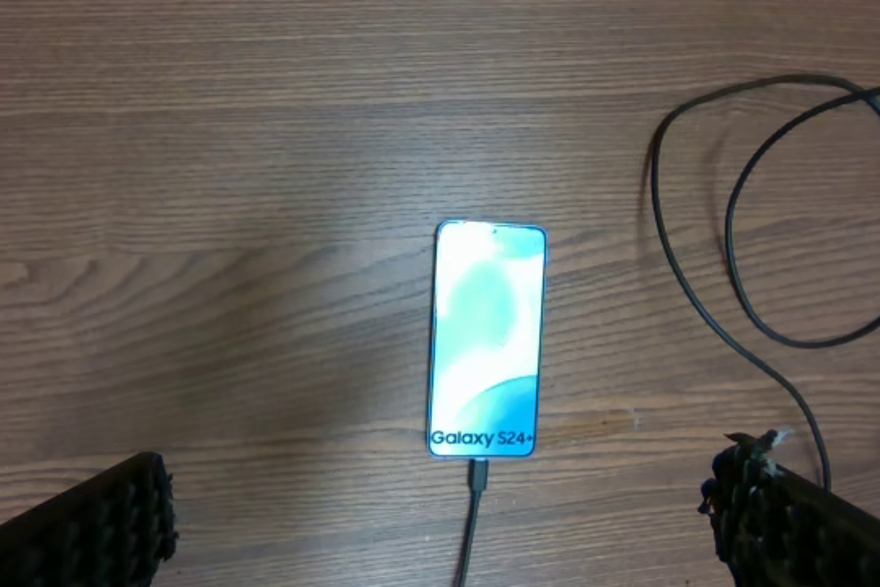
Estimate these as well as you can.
In the real world, the longest dimension of the phone near (492, 255) is about 15.6cm.
The camera sees the phone near (492, 255) at a depth of 35.3cm.
The phone near (492, 255) measures 7.3cm across.
